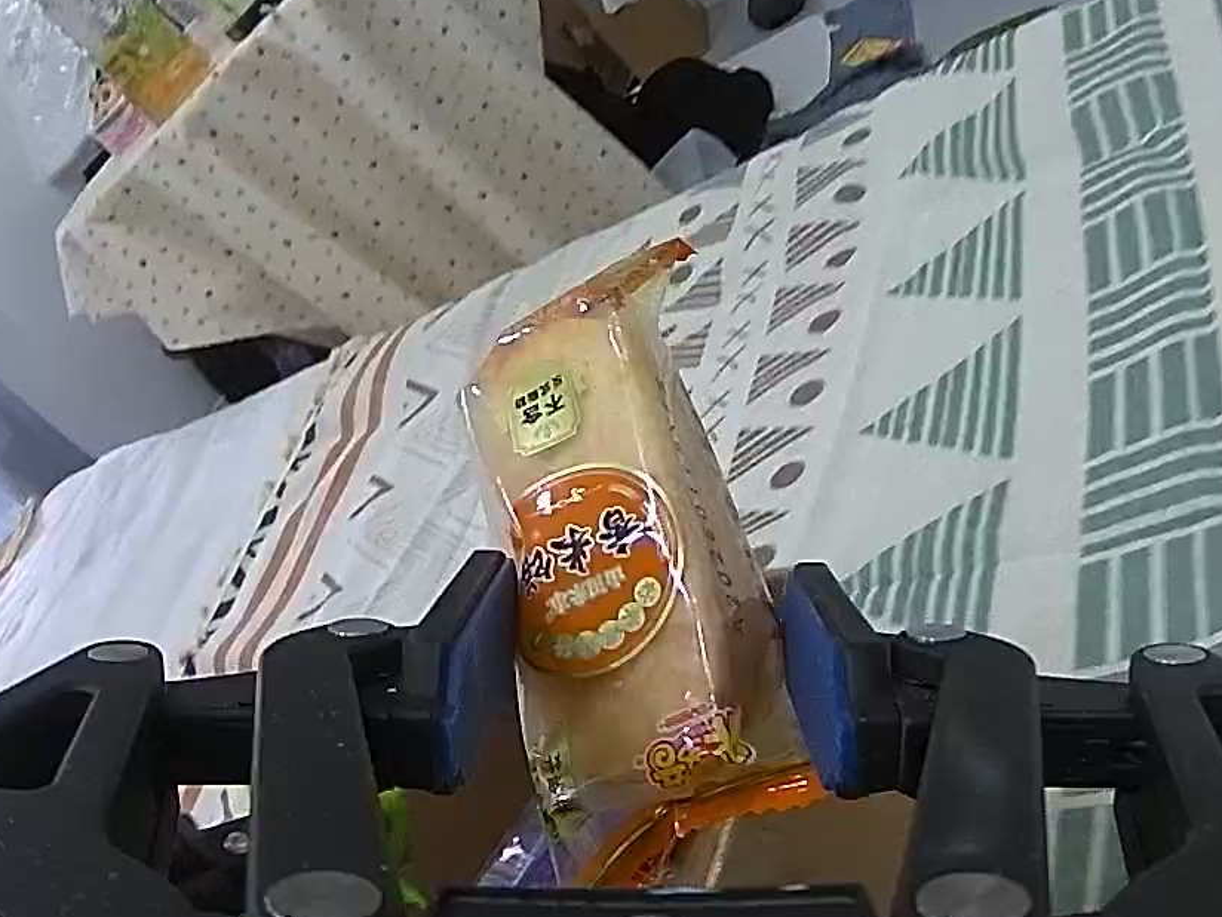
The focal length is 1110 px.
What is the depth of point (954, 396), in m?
0.411
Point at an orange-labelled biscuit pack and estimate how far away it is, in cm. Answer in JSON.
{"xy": [648, 625], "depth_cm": 12.3}
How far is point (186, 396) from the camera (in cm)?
169.1
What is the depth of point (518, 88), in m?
0.984
